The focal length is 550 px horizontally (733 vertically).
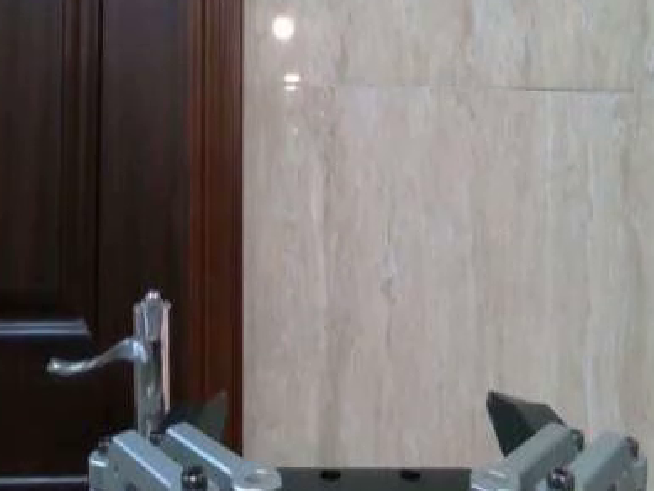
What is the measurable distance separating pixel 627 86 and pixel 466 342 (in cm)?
27.5

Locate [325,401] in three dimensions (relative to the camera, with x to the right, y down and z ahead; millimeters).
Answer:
(-3, 120, 569)

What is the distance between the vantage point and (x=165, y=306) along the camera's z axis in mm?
650

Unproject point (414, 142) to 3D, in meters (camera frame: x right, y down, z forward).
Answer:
(0.092, -0.083, 0.576)

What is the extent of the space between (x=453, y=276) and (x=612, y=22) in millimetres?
274

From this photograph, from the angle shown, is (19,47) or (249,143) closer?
(249,143)

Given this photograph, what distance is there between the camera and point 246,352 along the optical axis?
566 millimetres

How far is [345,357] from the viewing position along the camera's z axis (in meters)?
0.570

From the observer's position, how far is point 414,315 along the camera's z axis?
57.4cm

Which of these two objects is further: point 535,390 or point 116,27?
point 116,27

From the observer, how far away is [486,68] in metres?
0.581

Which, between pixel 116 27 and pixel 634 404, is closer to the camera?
pixel 634 404

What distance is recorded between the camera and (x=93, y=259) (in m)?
0.653

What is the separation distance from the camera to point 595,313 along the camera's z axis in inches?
22.99

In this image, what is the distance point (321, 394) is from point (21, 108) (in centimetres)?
44.1

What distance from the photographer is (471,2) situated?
22.89 inches

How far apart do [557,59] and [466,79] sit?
102mm

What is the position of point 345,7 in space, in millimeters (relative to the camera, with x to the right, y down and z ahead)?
(19, -190, 575)

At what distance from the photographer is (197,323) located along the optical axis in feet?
1.792

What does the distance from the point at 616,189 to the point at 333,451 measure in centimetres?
36.9

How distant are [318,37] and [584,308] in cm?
35.7
